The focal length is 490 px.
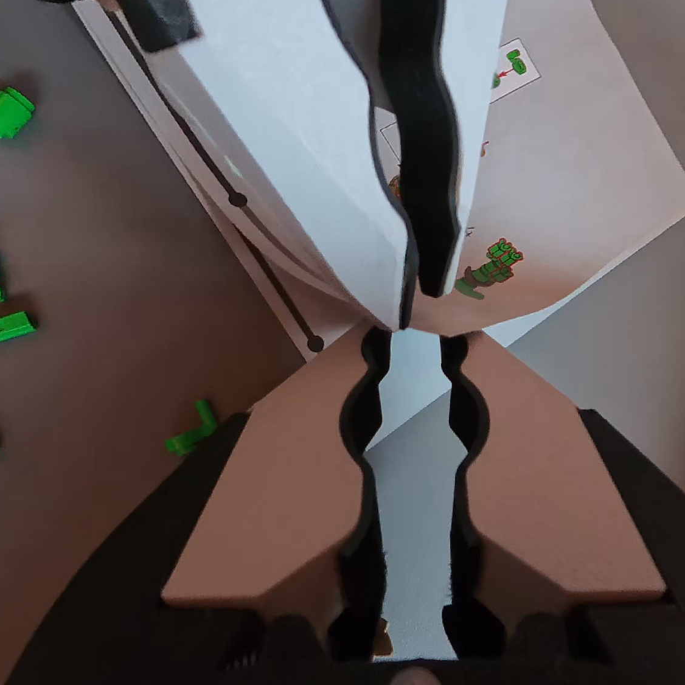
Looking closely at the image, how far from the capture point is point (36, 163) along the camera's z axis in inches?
5.65

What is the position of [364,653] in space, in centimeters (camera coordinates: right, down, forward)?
(0.8, 8.9, 13.7)

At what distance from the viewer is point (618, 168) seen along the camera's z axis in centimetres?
18.4

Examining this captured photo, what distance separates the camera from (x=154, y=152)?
15.0 cm

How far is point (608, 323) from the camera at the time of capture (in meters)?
0.17

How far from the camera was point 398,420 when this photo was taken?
0.500 ft

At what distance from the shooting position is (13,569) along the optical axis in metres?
0.13

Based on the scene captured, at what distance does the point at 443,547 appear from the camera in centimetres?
15.0

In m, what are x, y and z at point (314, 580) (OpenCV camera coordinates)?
(-0.003, 0.033, 0.067)

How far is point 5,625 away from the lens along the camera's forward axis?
0.13m

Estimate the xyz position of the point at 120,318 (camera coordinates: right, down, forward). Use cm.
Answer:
(-5.6, -0.6, 14.2)

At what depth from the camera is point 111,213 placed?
145mm
